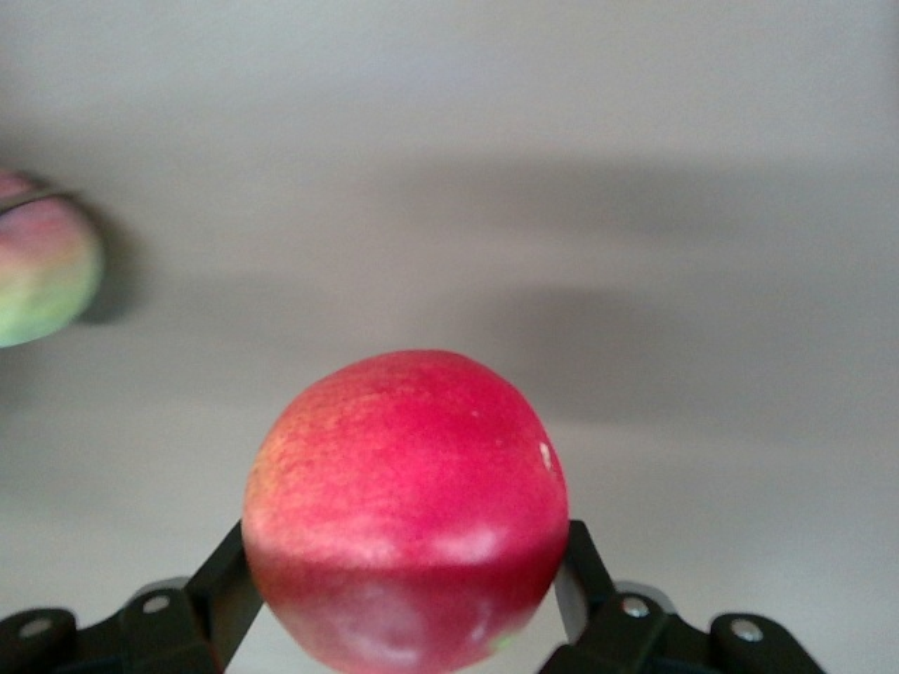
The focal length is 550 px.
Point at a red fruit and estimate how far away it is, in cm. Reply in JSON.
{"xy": [408, 501], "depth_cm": 11.0}
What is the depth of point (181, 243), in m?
0.276
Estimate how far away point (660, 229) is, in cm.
25.9
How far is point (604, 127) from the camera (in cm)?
24.1
